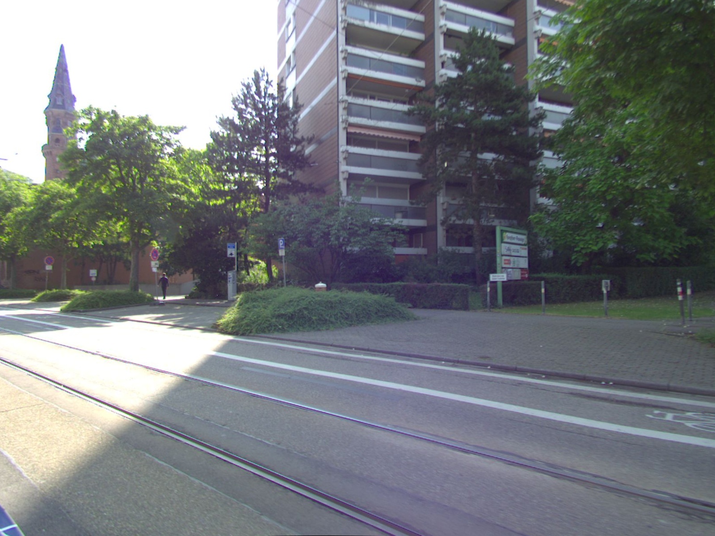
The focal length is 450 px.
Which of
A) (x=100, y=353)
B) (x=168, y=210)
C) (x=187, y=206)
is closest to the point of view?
(x=100, y=353)

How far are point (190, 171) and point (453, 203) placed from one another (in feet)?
50.1

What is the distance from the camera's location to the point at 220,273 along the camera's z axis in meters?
26.0

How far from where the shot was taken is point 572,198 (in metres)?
25.6

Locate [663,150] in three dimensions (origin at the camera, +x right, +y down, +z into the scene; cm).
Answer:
(1058, -395, 1626)

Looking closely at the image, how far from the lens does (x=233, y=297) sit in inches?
998

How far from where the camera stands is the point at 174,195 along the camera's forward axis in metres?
20.2

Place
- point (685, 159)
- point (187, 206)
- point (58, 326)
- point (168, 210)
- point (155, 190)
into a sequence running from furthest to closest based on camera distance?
point (187, 206) → point (155, 190) → point (168, 210) → point (685, 159) → point (58, 326)

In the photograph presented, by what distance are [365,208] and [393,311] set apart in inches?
312

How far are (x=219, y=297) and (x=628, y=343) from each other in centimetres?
2139

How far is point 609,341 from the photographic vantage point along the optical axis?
9.55 metres

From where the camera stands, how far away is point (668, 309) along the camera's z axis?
15.1m

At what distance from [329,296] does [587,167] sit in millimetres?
15385

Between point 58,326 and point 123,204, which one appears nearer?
point 58,326

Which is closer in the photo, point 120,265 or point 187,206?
point 187,206

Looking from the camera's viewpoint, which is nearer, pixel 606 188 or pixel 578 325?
pixel 578 325

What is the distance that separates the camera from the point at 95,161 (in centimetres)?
2106

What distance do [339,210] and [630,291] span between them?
1180 cm

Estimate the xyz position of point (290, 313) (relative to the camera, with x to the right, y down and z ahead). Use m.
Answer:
(-1.76, 1.15, 11.57)

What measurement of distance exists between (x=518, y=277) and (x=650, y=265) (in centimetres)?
564

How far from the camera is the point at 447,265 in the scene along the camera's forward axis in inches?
798

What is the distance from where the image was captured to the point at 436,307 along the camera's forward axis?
41.8 ft

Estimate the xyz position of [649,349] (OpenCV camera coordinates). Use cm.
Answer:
(529, 145, 852)
